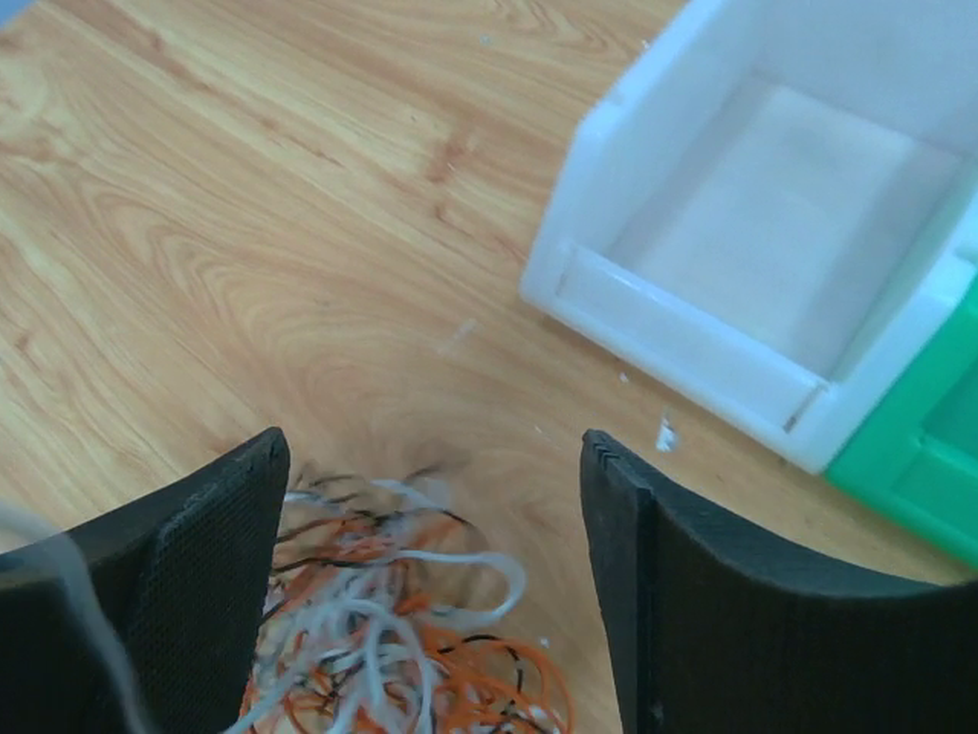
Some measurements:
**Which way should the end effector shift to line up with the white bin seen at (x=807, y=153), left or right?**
For the white bin seen at (x=807, y=153), it's right.

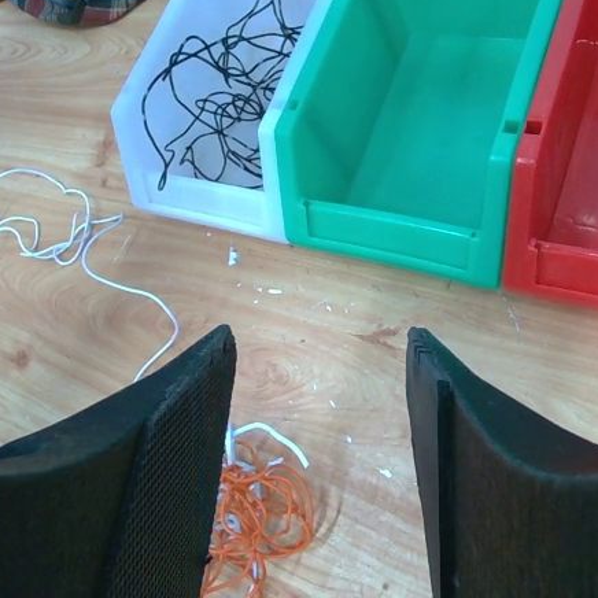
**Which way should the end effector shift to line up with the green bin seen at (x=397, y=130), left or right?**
For the green bin seen at (x=397, y=130), it's right.

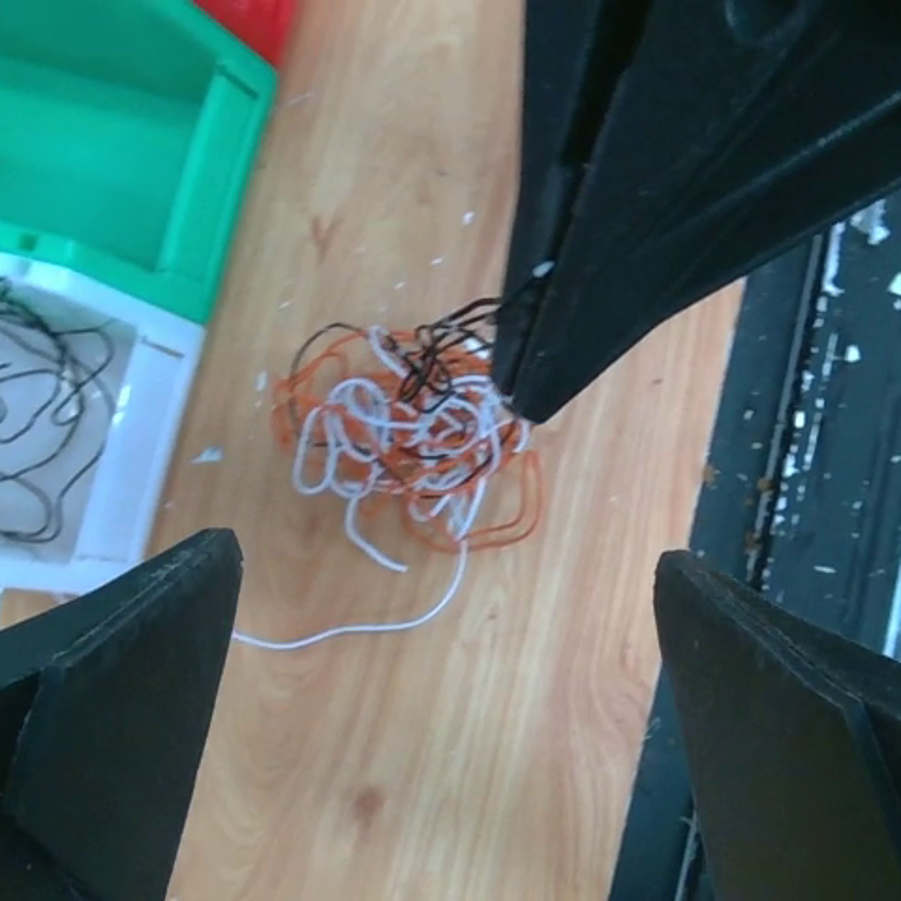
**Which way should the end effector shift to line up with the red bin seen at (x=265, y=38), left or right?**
For the red bin seen at (x=265, y=38), it's left.

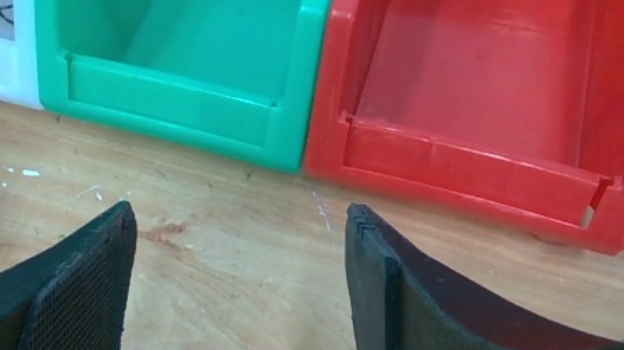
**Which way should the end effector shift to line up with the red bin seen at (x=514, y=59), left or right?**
For the red bin seen at (x=514, y=59), it's right.

